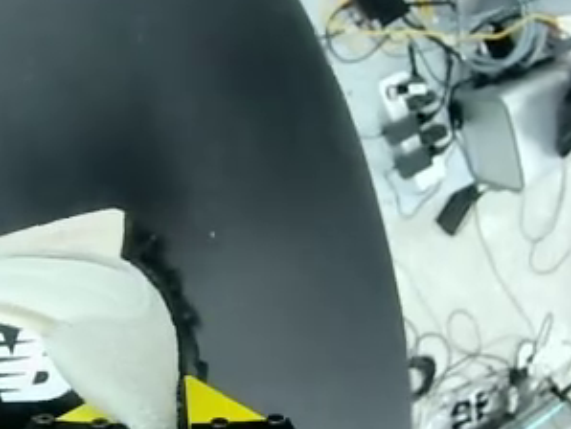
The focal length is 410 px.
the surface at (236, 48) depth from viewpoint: 9.1 inches
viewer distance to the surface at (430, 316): 48.3 inches
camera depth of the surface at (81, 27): 8.1 inches
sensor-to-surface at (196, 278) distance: 10.2 inches
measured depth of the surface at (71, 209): 9.1 inches
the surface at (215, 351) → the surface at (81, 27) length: 9.3 inches
